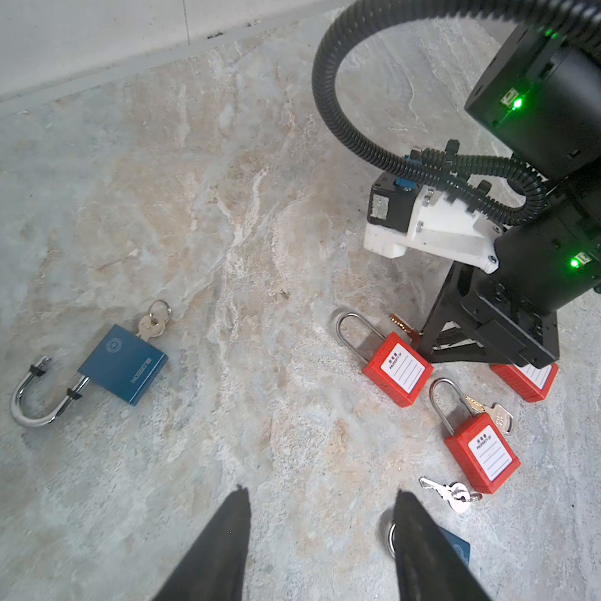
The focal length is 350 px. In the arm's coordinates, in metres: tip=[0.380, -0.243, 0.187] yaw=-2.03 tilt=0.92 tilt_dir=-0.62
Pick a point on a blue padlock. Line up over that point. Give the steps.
Blue padlock: at (118, 370)
Going straight down, the gripper lands at: (263, 494)
Error right in the image ≈ -0.106 m
Error up in the image ≈ 0.075 m
Image right, in the arm's axes = (cos(yaw), sin(yaw)) = (cos(-2.03), sin(-2.03)) = (-0.443, -0.896)
Image up, in the arm's axes = (-sin(yaw), cos(yaw)) = (0.896, -0.443)
Move = error right × image right + error up × image up = -0.106 × (-0.443, -0.896) + 0.075 × (0.896, -0.443) = (0.114, 0.062) m
New position = tip + move = (0.380, -0.243) + (0.114, 0.062) = (0.494, -0.181) m
Length of the move = √(0.114² + 0.062²) = 0.130 m
Already lined up (within 0.02 m)? 0.130 ≥ 0.02, so no
